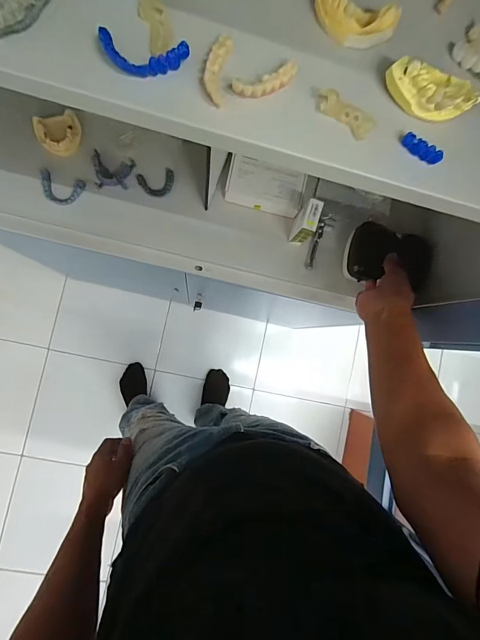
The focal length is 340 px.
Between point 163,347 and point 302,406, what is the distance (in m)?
0.589

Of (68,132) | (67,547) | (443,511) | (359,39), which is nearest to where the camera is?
(359,39)

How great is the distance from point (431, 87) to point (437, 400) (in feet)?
1.026

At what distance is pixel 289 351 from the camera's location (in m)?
1.373

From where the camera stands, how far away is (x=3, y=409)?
4.901 feet

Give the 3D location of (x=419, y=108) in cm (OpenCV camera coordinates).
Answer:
(13.0, -15.3, 24.8)

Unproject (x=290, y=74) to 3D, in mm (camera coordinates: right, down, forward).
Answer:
(35, -171, 238)

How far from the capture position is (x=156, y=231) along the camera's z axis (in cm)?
60.6

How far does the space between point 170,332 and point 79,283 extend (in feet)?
1.290

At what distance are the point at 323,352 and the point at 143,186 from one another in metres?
0.975

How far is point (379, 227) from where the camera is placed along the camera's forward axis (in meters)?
0.593

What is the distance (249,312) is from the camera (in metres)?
1.350

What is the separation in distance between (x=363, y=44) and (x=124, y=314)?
130.4 centimetres

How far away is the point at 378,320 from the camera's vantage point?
19.28 inches

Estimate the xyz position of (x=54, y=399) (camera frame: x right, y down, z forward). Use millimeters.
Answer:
(-712, 303, 1309)

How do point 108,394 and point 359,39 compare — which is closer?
point 359,39

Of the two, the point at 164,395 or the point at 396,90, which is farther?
the point at 164,395

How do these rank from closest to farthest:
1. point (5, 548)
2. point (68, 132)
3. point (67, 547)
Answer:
point (67, 547)
point (68, 132)
point (5, 548)

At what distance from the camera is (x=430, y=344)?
1.841ft

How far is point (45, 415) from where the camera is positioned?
4.243 ft

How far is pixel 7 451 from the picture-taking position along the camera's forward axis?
151.1cm

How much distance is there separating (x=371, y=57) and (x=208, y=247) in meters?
0.415

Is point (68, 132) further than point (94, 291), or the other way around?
point (94, 291)
